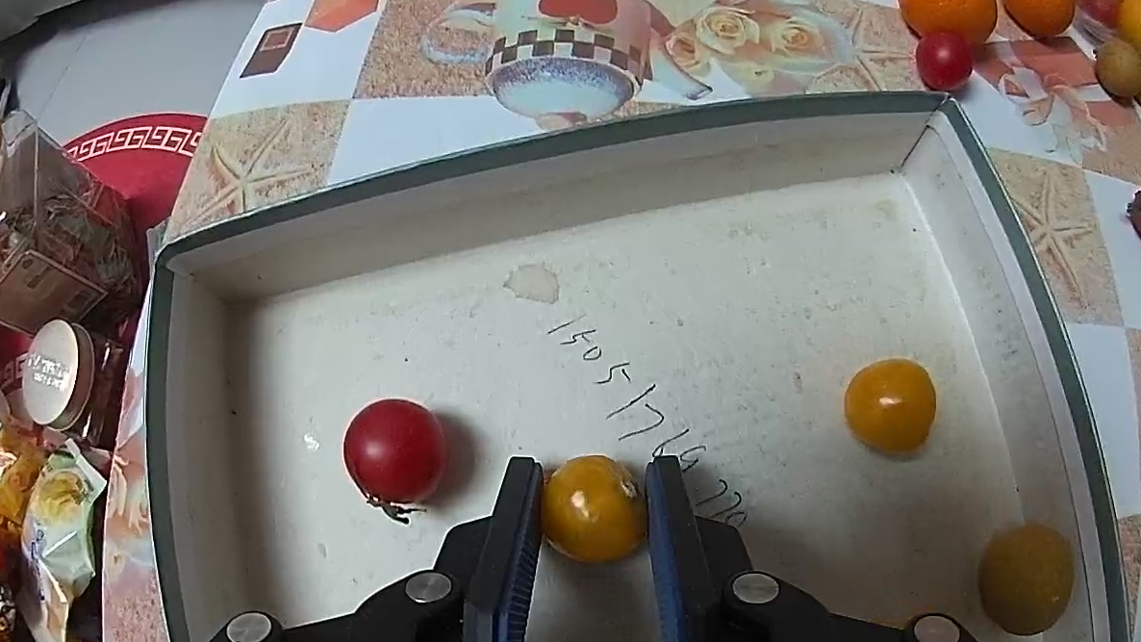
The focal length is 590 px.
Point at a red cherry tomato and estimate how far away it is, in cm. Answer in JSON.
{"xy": [395, 449], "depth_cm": 11.2}
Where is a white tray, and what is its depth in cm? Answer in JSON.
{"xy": [918, 127], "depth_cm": 14.0}
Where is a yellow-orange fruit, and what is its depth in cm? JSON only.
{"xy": [595, 507], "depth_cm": 10.8}
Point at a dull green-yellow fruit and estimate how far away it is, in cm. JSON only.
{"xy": [1026, 579], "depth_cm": 10.3}
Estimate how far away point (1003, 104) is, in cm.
17.2
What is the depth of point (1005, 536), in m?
0.116
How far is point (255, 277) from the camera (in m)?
0.136
